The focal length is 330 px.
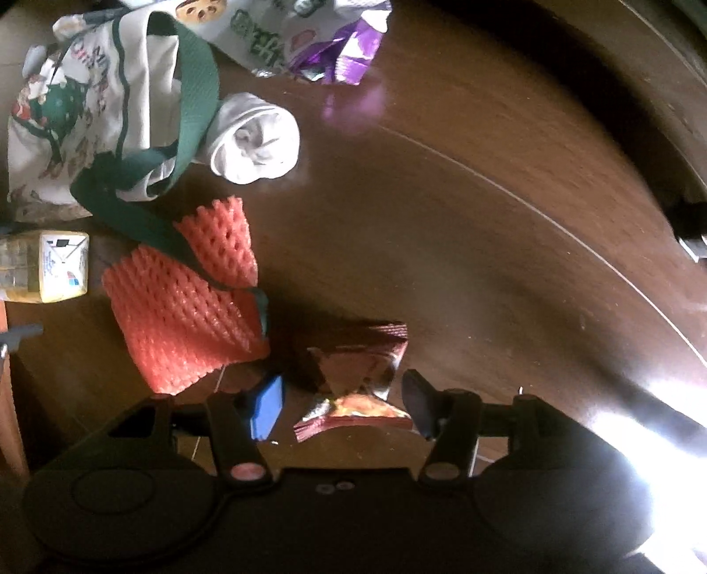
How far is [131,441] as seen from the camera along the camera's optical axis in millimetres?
58

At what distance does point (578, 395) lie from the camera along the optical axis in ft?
0.590

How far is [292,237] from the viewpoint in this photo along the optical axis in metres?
0.182

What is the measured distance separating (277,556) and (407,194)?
0.174 metres

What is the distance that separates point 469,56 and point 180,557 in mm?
254

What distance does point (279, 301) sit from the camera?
187mm

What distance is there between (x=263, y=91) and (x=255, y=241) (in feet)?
0.325

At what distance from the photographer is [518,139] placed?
6.43 inches

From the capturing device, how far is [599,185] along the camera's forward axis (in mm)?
165

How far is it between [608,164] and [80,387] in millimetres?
451

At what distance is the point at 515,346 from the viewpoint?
17.9cm

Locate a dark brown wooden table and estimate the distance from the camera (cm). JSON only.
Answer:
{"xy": [485, 221], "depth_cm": 17.2}

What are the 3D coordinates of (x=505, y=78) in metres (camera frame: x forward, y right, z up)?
(0.158, 0.099, 0.145)

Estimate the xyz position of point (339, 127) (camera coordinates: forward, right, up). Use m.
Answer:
(0.171, -0.008, 0.101)

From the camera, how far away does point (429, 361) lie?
0.608ft

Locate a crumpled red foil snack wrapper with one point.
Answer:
[354, 380]
